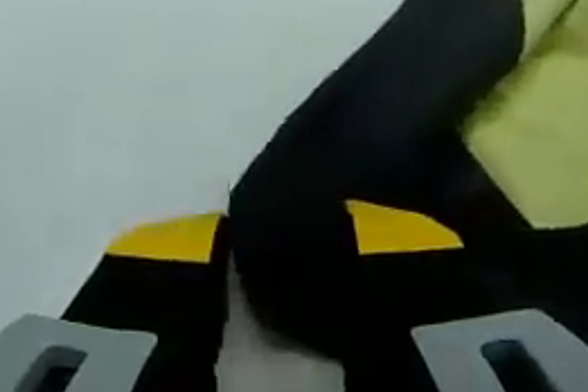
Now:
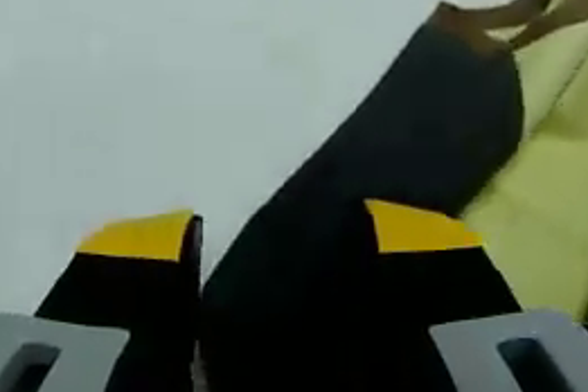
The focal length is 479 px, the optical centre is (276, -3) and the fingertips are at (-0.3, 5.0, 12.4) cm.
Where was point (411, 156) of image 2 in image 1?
[417, 81]
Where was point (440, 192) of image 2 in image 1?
[446, 111]
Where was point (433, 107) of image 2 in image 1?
[439, 34]
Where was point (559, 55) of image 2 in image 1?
out of view
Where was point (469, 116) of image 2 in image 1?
[474, 40]
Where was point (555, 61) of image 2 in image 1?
out of view
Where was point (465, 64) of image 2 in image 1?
out of view
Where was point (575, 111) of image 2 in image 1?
[581, 30]
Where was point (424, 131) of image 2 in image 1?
[430, 57]
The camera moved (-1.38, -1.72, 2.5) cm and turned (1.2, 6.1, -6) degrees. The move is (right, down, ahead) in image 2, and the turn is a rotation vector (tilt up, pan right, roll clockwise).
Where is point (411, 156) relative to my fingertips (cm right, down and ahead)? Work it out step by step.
In image 1: (417, 81)
Lens distortion: too large to triangulate
Depth by eye ≈ 15.1 cm
Right of the camera ≈ 4.5 cm
Down from the camera ≈ 5.4 cm
Offset = (right, down, depth) - fingertips = (4.5, 5.4, 15.1) - (-0.3, 5.0, 12.4) = (4.8, 0.4, 2.7) cm
Would the fingertips close on that exact spot? no
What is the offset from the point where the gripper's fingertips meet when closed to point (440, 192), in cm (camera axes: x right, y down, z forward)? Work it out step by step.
In image 1: (446, 111)
Lens distortion: too large to triangulate
Depth by eye ≈ 14.3 cm
Right of the camera ≈ 5.4 cm
Down from the camera ≈ 6.5 cm
Offset = (right, down, depth) - fingertips = (5.4, 6.5, 14.3) - (-0.3, 5.0, 12.4) = (5.7, 1.5, 1.9) cm
Would the fingertips close on that exact spot? no
